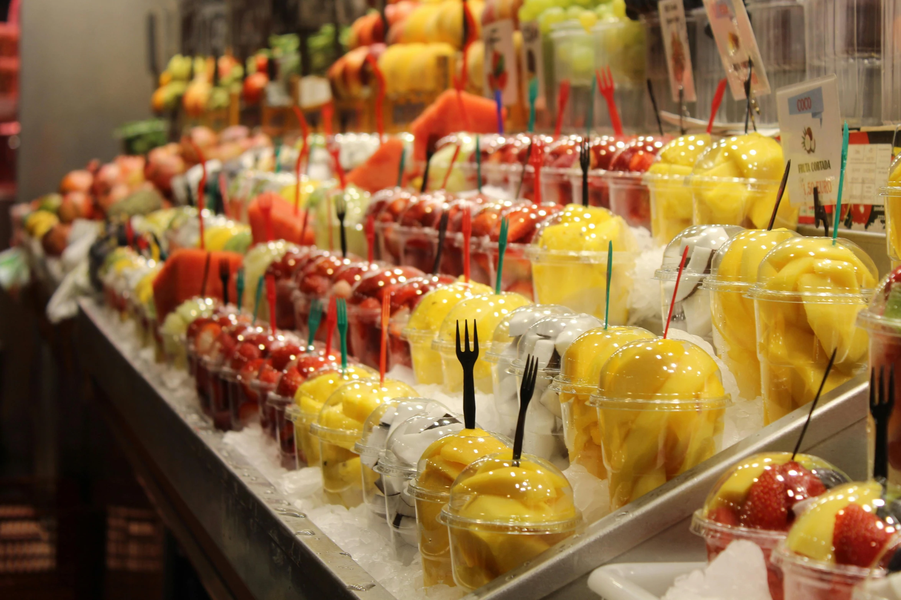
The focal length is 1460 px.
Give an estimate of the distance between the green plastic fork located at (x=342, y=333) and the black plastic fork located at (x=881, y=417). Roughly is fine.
about 631 mm
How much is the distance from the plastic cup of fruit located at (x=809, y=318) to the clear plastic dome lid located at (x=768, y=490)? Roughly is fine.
about 200 mm
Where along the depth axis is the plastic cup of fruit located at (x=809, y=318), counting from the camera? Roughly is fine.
about 1136 mm
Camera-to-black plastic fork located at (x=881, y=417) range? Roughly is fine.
about 964 mm
